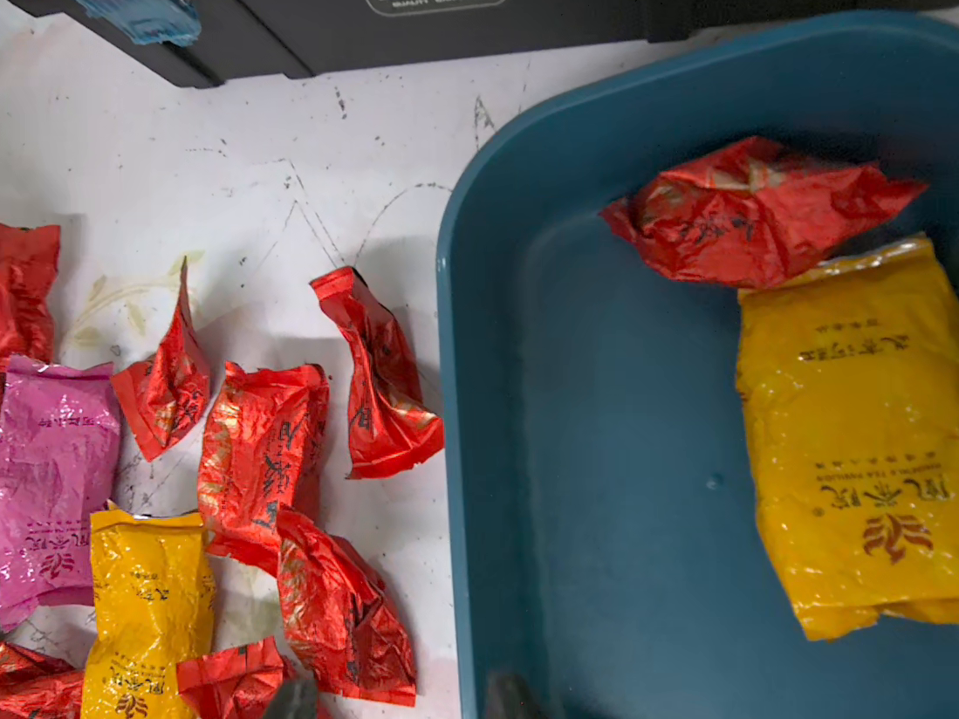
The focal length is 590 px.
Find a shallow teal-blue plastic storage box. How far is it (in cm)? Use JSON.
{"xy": [581, 425], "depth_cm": 24.2}
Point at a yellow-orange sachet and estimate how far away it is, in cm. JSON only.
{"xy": [869, 444], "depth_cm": 17.6}
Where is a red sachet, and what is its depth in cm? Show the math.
Position in the image: (751, 212)
Opposite edges: (739, 141), (794, 277)
Size in the image = √((794 − 739)² + (277 − 141)²) = 147 px
Real size ≈ 4.4 cm
Depth = focal length × real size ÷ size in the image = 590 × 4.4 ÷ 147 = 17.7 cm
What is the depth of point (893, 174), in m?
0.196
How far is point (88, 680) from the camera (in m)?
0.292
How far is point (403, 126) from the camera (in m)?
0.301
